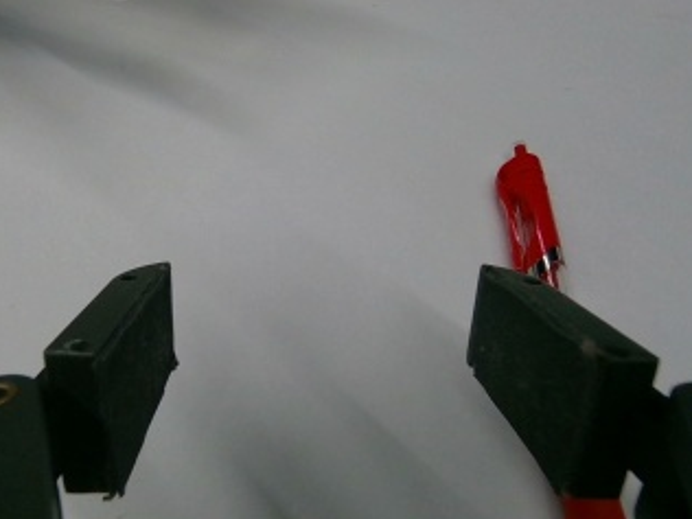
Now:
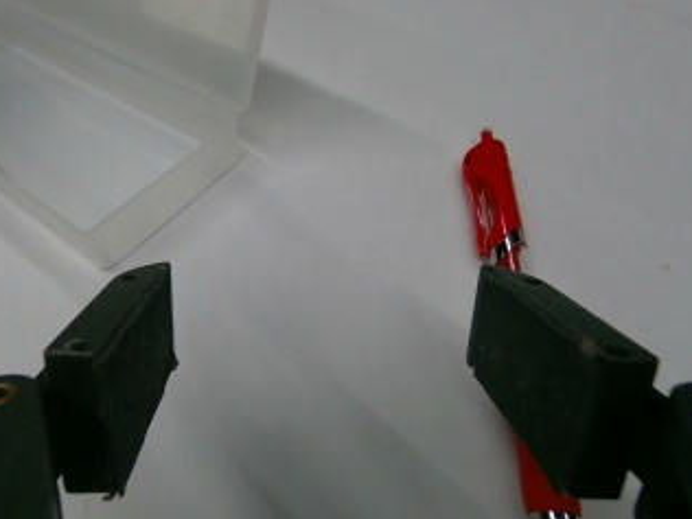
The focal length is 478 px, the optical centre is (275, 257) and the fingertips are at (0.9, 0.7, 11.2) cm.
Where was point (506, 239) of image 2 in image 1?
[544, 257]
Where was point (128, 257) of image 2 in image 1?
[136, 253]
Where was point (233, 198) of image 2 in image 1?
[247, 199]
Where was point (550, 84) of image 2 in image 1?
[583, 96]
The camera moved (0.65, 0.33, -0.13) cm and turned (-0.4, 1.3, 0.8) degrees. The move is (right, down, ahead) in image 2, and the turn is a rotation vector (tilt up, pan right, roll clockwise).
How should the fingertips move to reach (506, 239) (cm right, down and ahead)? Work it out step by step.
Same point in image 1: (544, 257)
Lens distortion: small
Corrected for the turn = (544, 257) rotated by (0.4, -1.3, -0.8) degrees = (530, 250)
Shift in x = 530 − 506 = 24 px
Pixels from centre = 530 − 275 = 255 px
Depth = (focal length × move right − pixels from centre × move ahead) / shift = (478 × 0.65 − 255 × (-0.13)) / 24 = (310.7 − (-33.15)) / 24 = 343.85 / 24 = 14.3 cm
Right of the camera = (x − centre x) × depth / focal length = (506 − 275) × 14.3 / 478 = 6.9 cm
Down from the camera = (y − centre y) × depth / focal length = (239 − 257) × 14.3 / 478 = -0.5 cm
From the fingertips = (right, down, depth) − fingertips = (6.9, -0.5, 14.3) − (0.9, 0.7, 11.2) = (6.0, -1.2, 3.1) cm
Between the fingers? no
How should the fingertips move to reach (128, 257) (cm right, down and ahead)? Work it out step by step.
Same point in image 1: (136, 253)
Lens distortion: small
Corrected for the turn = (136, 253) rotated by (0.4, -1.3, -0.8) degrees = (124, 252)
Shift in y = 252 − 257 = -5 px, too small to triangulate
Estimated depth ≈ 16.2 cm
Right of the camera = (x − centre x) × depth / focal length = (128 − 275) × 16.2 / 478 = -5.0 cm
Down from the camera = (y − centre y) × depth / focal length = (257 − 257) × 16.2 / 478 = 0.0 cm
From the fingertips = (right, down, depth) − fingertips = (-5.0, 0.0, 16.2) − (0.9, 0.7, 11.2) = (-5.9, -0.7, 5.0) cm
Between the fingers? no
